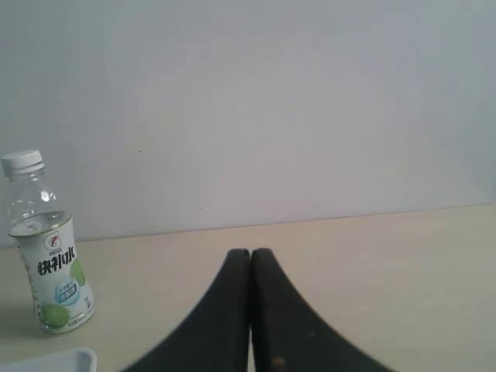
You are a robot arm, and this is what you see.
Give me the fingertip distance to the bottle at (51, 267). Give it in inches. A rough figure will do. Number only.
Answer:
16
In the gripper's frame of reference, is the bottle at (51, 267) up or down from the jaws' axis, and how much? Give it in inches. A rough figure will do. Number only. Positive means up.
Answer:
-7
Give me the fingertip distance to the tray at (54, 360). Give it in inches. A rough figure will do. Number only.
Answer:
16
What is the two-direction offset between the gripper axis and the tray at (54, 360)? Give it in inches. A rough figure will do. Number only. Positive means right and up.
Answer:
-8, -11
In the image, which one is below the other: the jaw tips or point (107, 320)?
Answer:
point (107, 320)
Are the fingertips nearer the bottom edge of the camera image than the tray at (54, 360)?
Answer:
no
